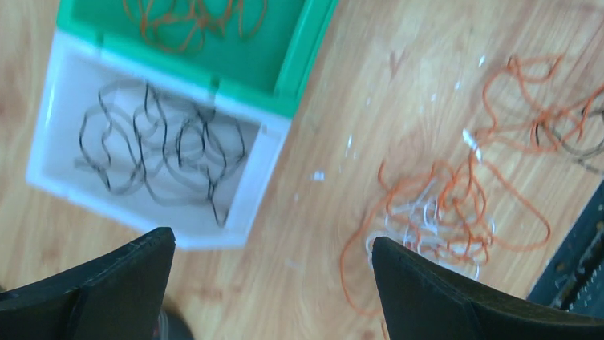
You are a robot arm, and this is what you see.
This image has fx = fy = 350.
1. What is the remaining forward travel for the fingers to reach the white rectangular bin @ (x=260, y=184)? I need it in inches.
5 in.
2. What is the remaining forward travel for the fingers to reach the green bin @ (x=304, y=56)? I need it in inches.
7 in.
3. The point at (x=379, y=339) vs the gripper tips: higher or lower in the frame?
Lower.
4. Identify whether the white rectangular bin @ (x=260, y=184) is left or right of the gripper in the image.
Left.
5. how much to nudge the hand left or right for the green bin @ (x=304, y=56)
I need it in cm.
Right 2 cm.
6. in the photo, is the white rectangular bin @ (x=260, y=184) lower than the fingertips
No.
